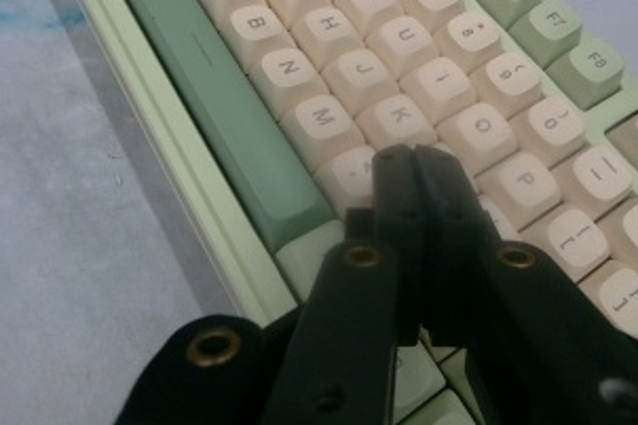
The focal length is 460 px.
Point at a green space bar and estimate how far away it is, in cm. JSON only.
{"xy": [286, 206], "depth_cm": 10.9}
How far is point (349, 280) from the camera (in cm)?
6.6
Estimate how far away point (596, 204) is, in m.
0.121
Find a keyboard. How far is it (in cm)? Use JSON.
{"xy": [315, 39], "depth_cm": 13.6}
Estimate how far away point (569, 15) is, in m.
0.148
